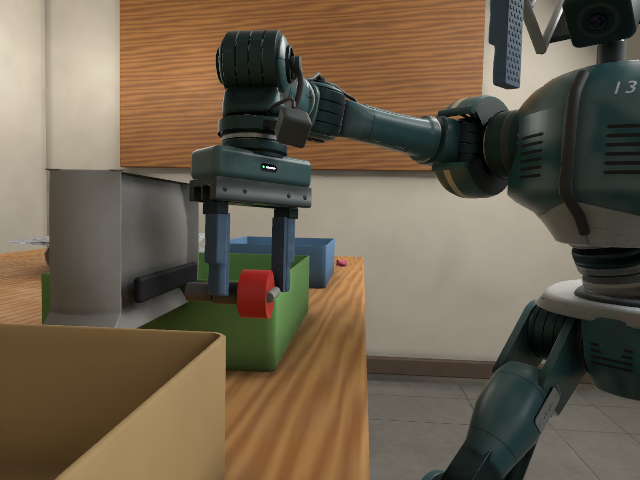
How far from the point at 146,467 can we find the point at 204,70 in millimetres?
2635

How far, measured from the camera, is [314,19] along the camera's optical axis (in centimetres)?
251.0

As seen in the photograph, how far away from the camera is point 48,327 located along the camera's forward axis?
0.310 meters

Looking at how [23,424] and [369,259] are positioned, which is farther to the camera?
[369,259]

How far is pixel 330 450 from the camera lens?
14.22 inches

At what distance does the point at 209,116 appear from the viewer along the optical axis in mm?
2584

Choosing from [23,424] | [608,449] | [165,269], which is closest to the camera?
[23,424]

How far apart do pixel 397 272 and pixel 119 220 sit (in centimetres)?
229.3

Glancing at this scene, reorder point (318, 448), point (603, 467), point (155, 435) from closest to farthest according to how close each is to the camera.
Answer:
point (155, 435) → point (318, 448) → point (603, 467)

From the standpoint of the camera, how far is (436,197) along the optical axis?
8.375 ft

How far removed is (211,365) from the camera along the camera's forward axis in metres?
0.267

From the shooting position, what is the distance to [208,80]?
2574 millimetres

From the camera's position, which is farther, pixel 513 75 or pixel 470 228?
pixel 470 228

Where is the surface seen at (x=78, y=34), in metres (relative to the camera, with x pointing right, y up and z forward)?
(-1.320, 1.123, 2.672)

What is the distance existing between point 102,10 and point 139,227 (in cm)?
275.0

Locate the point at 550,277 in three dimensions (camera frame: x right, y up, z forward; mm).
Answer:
(1190, -194, 2524)

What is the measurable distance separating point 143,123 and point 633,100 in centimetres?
244.5

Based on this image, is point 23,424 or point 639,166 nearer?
point 23,424

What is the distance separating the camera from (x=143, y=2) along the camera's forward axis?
8.471 feet

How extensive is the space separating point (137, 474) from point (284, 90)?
369mm

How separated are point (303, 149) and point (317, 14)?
2.262 feet

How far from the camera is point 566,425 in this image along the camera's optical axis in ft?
6.938

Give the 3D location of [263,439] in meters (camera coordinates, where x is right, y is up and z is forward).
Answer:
(-0.044, -0.154, 0.376)
